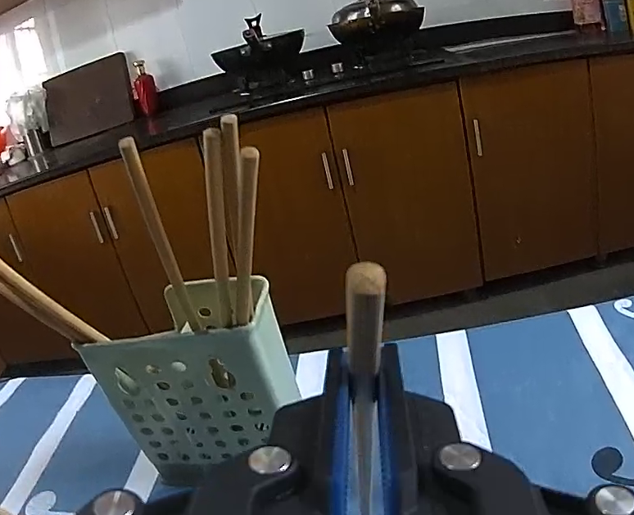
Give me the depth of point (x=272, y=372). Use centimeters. 30.1 cm.
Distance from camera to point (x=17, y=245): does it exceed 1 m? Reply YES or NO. YES.
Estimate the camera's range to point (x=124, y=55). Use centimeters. 180.5 cm.
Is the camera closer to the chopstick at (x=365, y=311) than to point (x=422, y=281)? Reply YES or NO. YES.
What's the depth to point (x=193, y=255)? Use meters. 1.539 m.
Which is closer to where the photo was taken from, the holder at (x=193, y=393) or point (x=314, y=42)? The holder at (x=193, y=393).
